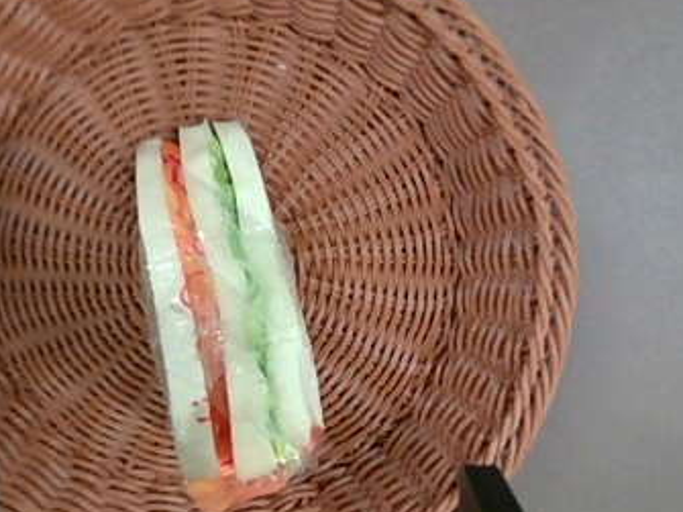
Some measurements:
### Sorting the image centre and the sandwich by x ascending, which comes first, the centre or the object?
The object

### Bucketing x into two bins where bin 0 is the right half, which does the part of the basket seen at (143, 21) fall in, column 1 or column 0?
Column 1

